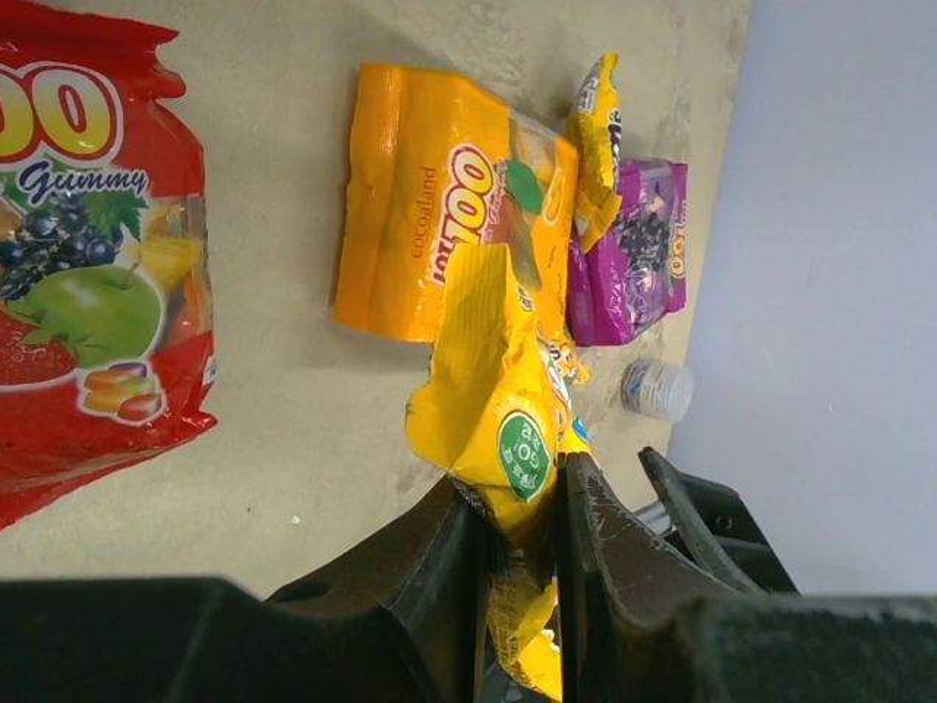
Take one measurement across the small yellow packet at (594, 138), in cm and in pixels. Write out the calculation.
True size ≈ 12.1 cm
Endpoints: (594, 68), (594, 245)
Size in the image = 245 − 68 = 177 px
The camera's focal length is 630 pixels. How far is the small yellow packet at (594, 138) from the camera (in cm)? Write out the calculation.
Distance from the camera = focal length × true size / size in the image = 630 × 12.1 / 177 = 43.1 cm
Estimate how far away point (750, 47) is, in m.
0.77
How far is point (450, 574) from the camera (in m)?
0.08
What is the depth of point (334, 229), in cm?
32.8
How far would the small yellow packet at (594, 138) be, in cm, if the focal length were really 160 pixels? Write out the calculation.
Distance from the camera = focal length × true size / size in the image = 160 × 12.1 / 177 = 10.9 cm
